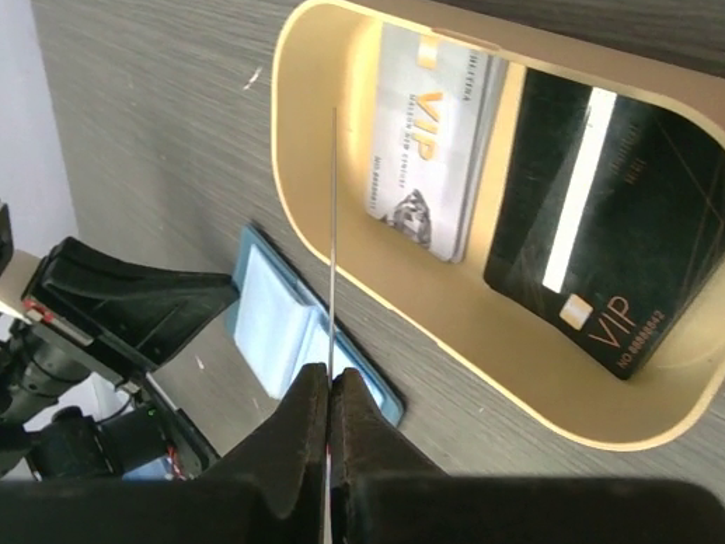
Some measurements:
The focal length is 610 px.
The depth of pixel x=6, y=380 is 0.414 metres.
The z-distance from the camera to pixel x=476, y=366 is 0.207 metres.
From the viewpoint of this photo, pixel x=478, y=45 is 0.174 metres away.
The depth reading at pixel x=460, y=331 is 0.223 metres.
